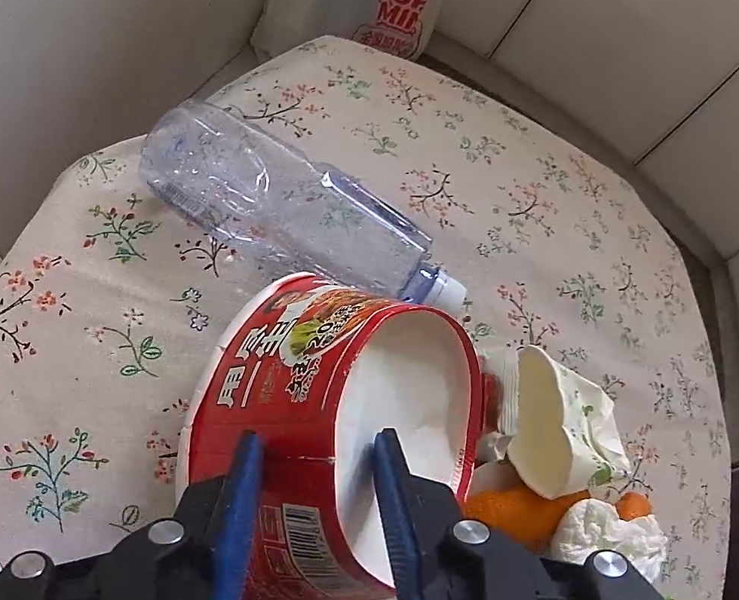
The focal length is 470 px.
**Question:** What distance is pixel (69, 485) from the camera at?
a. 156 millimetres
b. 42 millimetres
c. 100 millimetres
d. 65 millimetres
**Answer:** a

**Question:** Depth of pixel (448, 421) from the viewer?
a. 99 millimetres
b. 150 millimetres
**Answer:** b

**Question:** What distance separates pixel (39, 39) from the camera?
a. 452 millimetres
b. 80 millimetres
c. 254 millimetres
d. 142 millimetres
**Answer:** c

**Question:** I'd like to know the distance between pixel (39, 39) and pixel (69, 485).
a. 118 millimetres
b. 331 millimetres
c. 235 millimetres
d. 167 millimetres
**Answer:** b

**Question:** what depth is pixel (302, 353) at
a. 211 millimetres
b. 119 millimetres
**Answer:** b

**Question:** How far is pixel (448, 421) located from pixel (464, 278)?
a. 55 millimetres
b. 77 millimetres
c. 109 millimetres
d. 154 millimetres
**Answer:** d

